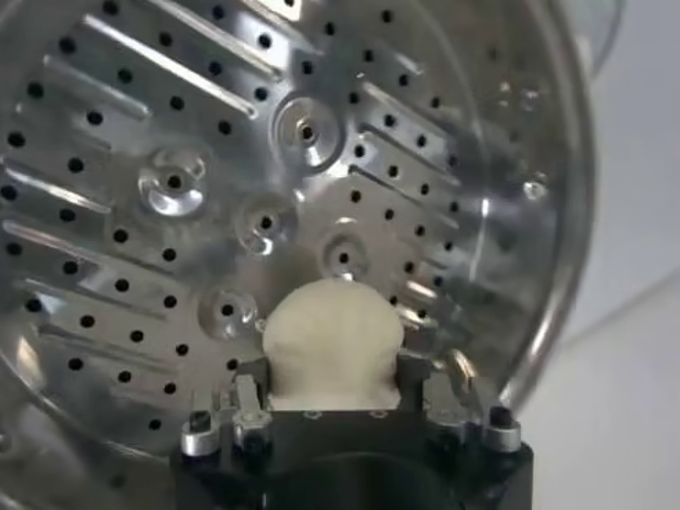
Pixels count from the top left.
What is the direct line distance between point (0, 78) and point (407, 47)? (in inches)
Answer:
7.7
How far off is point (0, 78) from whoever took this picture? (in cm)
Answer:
17.8
